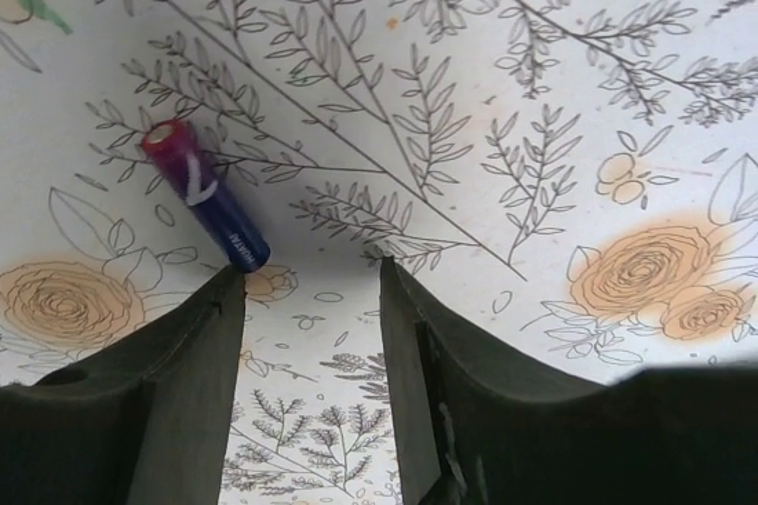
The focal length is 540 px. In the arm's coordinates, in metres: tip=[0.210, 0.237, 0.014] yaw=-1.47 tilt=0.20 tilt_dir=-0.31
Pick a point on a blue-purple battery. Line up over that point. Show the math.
Blue-purple battery: pixel (203, 197)
Spot straight below the gripper: (311, 267)
Gap right in the image ≈ -0.025 m
Gap up in the image ≈ 0.032 m
Image right, in the arm's axes = (cos(yaw), sin(yaw)) = (cos(-1.47), sin(-1.47)) = (0.101, -0.995)
Image up, in the arm's axes = (-sin(yaw), cos(yaw)) = (0.995, 0.101)
Move = gap right * image right + gap up * image up = -0.025 * (0.101, -0.995) + 0.032 * (0.995, 0.101) = (0.029, 0.028) m
Target = tip + move = (0.210, 0.237) + (0.029, 0.028) = (0.239, 0.265) m
Length of the move = sqrt(0.029^2 + 0.028^2) = 0.040 m
Lined up before the move (within 0.02 m)? 0.040 >= 0.02, so no
